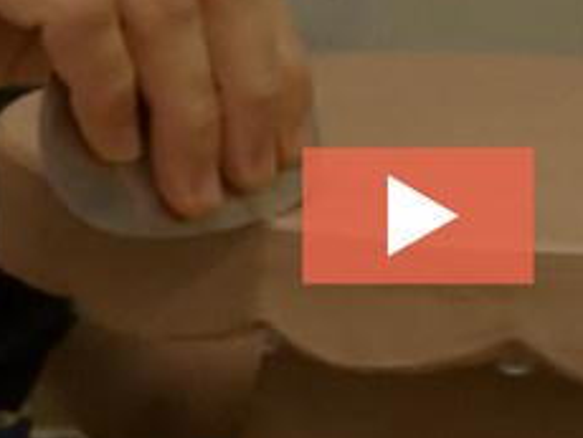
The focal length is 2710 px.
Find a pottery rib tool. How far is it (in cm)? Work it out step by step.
Position in the image: (135, 183)
Endpoints: (39, 153), (295, 206)
Size in pixels = sqrt((295 - 39)^2 + (206 - 153)^2) = 261 px
True size ≈ 8.6 cm
Depth = focal length * true size / size in pixels = 2710 * 8.6 / 261 = 89.3 cm
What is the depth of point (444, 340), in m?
0.859
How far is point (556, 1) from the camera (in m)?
1.788
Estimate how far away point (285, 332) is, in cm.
87.6
